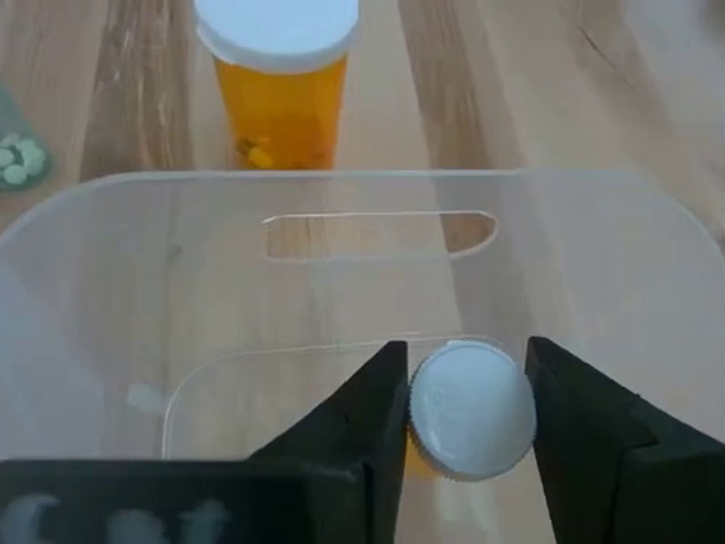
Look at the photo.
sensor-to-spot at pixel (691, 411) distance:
0.168m
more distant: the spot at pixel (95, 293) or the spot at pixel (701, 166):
The spot at pixel (701, 166)
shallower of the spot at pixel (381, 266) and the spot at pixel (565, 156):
The spot at pixel (381, 266)
